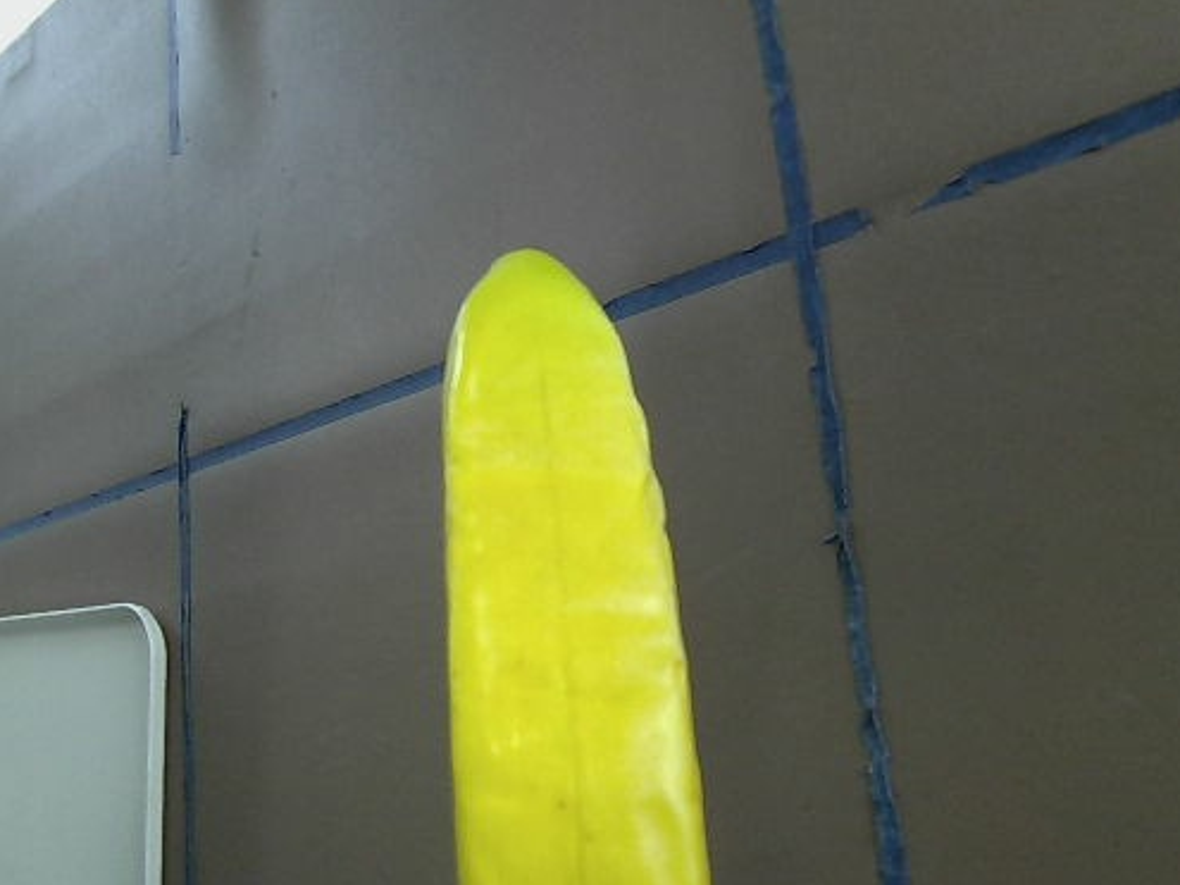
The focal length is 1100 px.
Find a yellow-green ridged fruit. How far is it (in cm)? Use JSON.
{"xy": [578, 795], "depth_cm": 11.6}
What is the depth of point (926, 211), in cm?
37.9
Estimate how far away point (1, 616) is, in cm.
79.4
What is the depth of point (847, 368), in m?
0.392
